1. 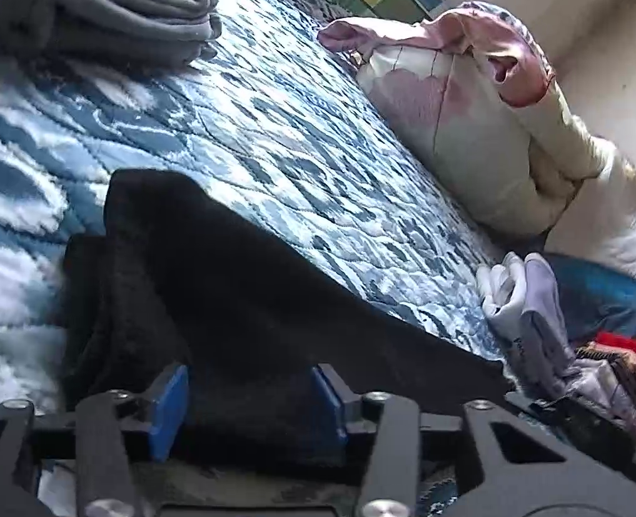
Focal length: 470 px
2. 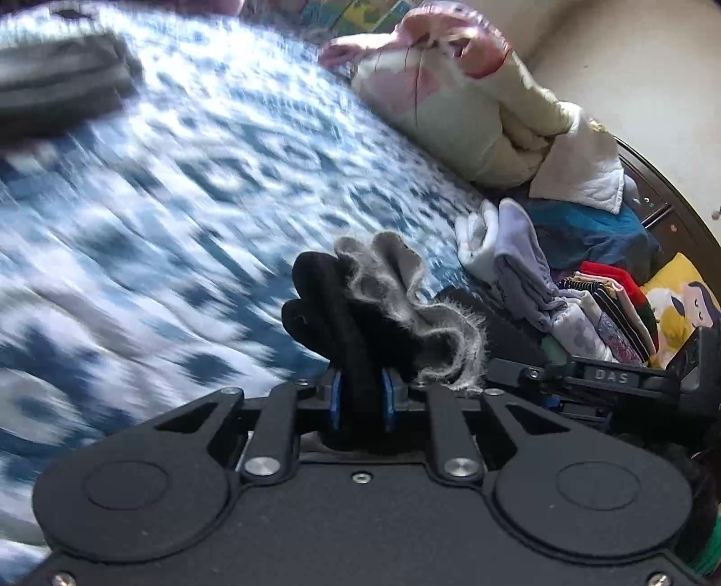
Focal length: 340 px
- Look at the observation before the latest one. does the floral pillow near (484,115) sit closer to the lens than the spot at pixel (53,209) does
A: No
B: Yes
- A: No
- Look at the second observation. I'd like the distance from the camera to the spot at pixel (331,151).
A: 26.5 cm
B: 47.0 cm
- B: 47.0 cm
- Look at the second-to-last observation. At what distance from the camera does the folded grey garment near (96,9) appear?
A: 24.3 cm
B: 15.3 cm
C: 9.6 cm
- A: 24.3 cm
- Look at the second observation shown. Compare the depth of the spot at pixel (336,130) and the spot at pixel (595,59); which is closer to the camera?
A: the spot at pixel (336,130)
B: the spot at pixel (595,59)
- A: the spot at pixel (336,130)
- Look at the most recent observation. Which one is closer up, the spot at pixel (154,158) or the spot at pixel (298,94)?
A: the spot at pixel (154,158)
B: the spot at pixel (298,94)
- A: the spot at pixel (154,158)
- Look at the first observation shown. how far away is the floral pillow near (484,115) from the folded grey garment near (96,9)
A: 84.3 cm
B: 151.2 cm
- A: 84.3 cm
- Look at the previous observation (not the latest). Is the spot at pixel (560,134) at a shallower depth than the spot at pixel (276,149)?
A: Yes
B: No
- B: No
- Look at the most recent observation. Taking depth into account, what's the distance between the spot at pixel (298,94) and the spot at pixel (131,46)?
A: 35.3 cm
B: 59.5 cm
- A: 35.3 cm
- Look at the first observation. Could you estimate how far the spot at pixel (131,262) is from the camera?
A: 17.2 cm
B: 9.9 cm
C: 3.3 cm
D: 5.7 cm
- A: 17.2 cm
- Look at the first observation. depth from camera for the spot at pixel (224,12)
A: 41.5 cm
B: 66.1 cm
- B: 66.1 cm
